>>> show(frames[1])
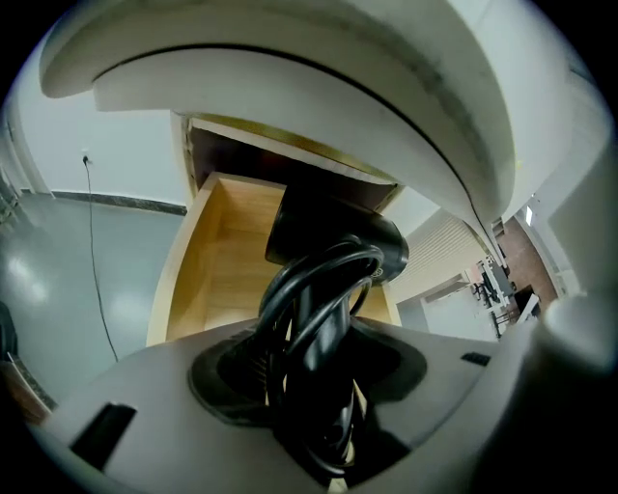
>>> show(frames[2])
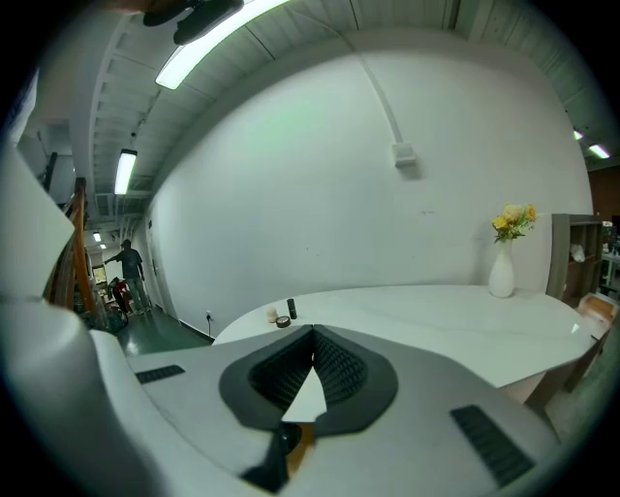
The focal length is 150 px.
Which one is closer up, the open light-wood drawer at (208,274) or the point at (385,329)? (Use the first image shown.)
point at (385,329)

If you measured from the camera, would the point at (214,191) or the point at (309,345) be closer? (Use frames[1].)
point at (309,345)

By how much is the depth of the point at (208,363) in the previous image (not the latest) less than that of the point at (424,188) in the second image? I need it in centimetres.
47.4

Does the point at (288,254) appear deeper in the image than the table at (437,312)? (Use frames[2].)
yes

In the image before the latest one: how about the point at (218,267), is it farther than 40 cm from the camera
no

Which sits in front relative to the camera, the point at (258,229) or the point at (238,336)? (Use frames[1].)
point at (238,336)

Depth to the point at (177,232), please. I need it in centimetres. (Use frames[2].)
136.4

